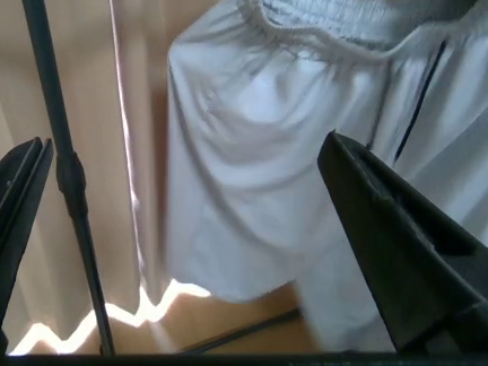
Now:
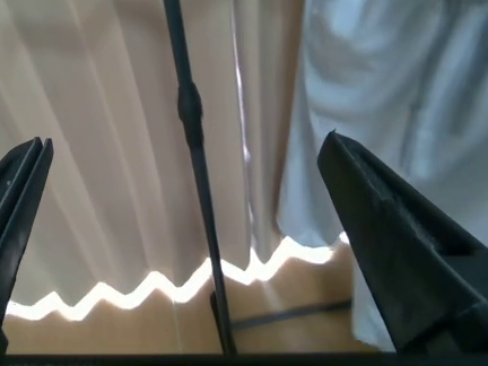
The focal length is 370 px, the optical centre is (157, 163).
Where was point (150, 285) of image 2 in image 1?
[34, 337]
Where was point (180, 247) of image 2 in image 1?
[64, 299]
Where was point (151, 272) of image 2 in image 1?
[34, 325]
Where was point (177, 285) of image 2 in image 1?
[63, 338]
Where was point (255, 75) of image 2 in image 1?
[141, 126]
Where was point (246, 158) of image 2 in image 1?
[134, 203]
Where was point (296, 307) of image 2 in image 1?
[185, 345]
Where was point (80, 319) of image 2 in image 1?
out of view
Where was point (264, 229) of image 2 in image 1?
[154, 271]
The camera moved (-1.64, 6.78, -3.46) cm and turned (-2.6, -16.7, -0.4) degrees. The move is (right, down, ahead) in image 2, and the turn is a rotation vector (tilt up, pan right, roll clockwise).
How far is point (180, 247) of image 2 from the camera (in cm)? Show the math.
Match in image 1: (64, 299)
Lens distortion: small
Without the rotation = (64, 299) rotated by (2.6, 16.7, 0.4) degrees = (173, 276)
Parallax in y = 276 - 247 = 29 px
Pixels from centre = 276 - 163 = 113 px
Depth = (focal length · move down - pixels from centre · move ahead) / parallax = (370 · 6.78 - 113 · (-3.46)) / 29 = (2508.6 - (-390.98)) / 29 = 2899.58 / 29 = 100.0 cm
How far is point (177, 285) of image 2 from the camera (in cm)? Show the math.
Match in image 1: (63, 338)
Lens distortion: small
Without the rotation = (63, 338) rotated by (2.6, 16.7, 0.4) degrees = (172, 313)
Parallax in y = 313 - 285 = 28 px
Pixels from centre = 313 - 163 = 150 px
Depth = (focal length · move down - pixels from centre · move ahead) / parallax = (370 · 6.78 - 150 · (-3.46)) / 28 = (2508.6 - (-519)) / 28 = 3027.6 / 28 = 108.1 cm
